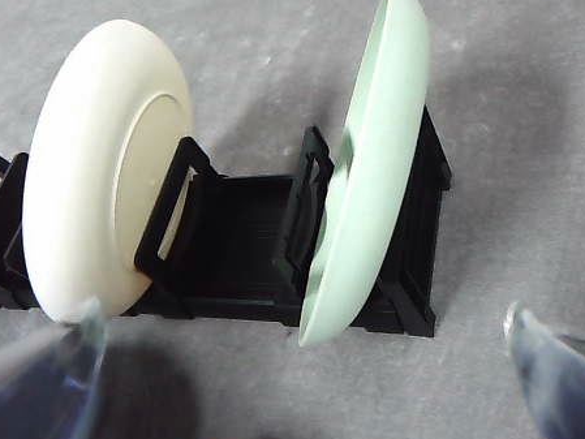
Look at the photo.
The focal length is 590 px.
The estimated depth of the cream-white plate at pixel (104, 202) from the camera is 0.322 m.
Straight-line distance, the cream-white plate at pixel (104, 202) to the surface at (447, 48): 0.296 m.
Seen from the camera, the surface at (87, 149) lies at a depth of 0.304 m.
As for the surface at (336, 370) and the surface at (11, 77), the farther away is the surface at (11, 77).
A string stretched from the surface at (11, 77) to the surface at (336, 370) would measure 0.595 m.
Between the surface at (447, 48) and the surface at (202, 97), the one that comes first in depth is the surface at (447, 48).
